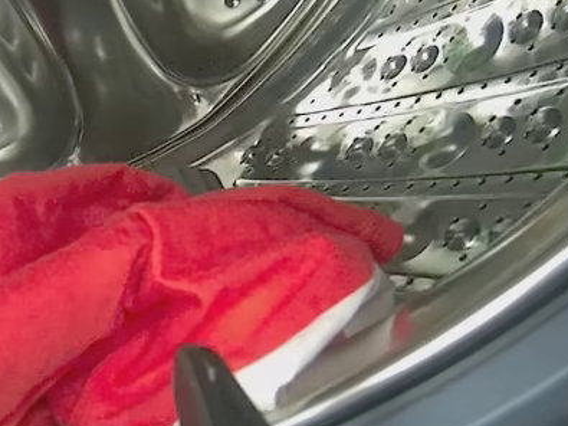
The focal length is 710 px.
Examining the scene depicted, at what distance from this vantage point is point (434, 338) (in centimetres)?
15.0

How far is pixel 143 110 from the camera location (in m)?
0.385

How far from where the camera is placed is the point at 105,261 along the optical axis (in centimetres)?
15.4

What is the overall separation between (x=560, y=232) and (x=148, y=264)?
78 millimetres

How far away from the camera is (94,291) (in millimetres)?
152

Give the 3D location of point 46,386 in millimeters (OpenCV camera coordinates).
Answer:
(-52, 39, 151)

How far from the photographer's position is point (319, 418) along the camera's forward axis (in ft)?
0.492

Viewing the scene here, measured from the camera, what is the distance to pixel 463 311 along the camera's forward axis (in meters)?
0.150

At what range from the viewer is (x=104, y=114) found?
1.263 ft

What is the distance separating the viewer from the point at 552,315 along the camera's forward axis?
0.143 m

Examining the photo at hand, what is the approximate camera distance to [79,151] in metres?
0.387

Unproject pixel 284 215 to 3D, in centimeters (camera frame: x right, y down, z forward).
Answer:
(0.0, 0.1, 18.9)

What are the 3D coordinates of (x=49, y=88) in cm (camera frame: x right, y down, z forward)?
(-12.4, -6.9, 37.4)
